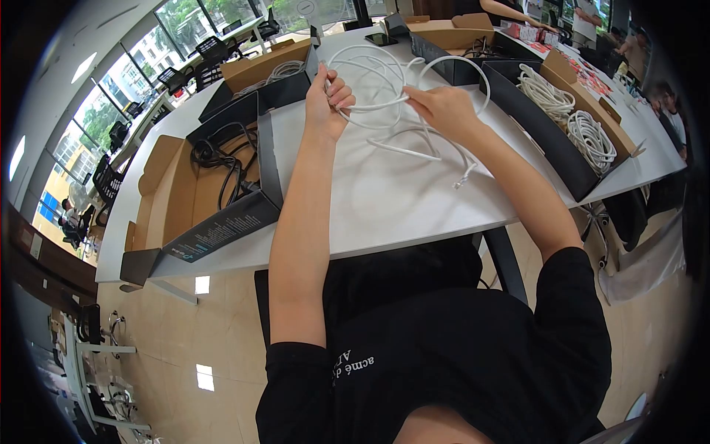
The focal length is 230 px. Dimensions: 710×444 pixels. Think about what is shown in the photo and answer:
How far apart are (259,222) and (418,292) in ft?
0.997

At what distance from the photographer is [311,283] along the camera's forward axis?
0.863 feet

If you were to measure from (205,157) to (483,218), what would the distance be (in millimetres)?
603

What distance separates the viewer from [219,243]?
13.38 inches

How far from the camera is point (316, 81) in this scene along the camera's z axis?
0.262 metres

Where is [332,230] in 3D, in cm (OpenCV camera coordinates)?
(-3.1, 0.6, 32.4)

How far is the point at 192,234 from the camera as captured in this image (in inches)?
11.39

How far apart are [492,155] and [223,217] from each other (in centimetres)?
38.8

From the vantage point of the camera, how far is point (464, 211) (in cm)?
29.3

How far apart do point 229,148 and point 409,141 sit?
1.330ft

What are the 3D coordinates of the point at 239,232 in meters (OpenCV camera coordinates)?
(-0.185, 0.009, 0.333)

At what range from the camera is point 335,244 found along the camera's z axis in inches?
12.35

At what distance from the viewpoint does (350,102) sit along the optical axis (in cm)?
28.5

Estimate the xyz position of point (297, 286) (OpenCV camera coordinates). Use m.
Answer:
(-0.067, 0.070, 0.255)

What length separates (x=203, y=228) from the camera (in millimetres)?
289

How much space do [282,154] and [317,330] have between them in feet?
1.094

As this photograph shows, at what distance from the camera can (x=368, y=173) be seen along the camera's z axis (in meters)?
0.349
